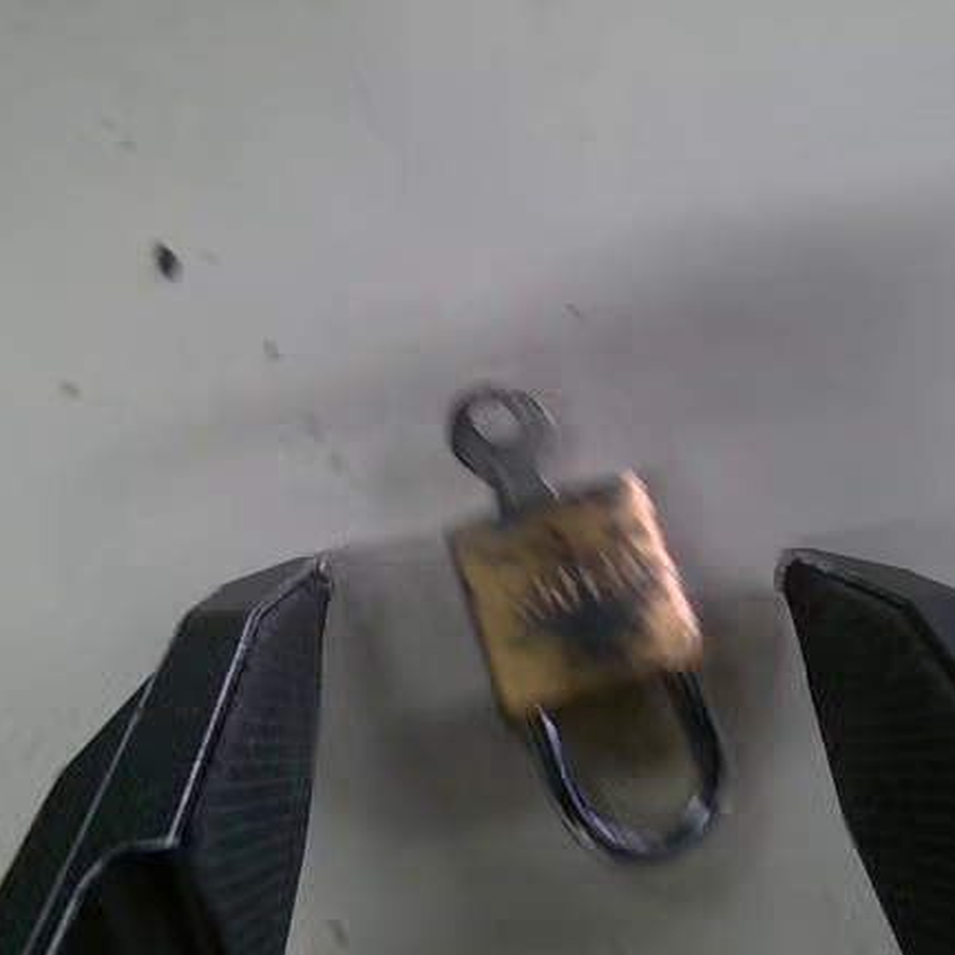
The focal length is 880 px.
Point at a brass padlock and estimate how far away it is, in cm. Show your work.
Location: (582, 609)
Edges: (514, 392), (658, 857)
Size in pixels = sqrt((658 - 514)**2 + (857 - 392)**2) = 487 px
Physical size ~ 5.6 cm
Depth = focal length * physical size / size in pixels = 880 * 5.6 / 487 = 10.1 cm
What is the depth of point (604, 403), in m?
0.106
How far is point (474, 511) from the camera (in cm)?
10.4
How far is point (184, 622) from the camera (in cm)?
7.7
